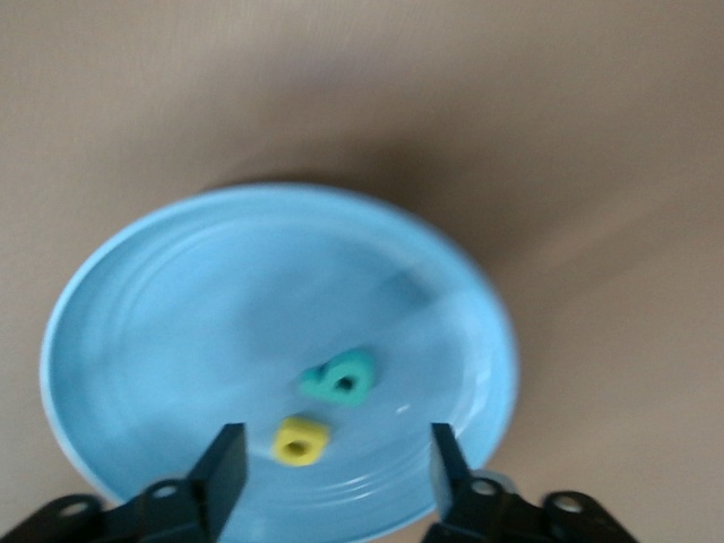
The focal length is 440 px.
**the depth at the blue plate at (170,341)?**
Maybe 188 millimeters.

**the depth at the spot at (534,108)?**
Maybe 165 millimeters.

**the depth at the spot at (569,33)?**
Maybe 155 millimeters.

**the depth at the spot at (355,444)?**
Maybe 221 millimeters.

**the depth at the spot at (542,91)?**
Maybe 163 millimeters.

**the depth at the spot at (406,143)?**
Maybe 167 millimeters.

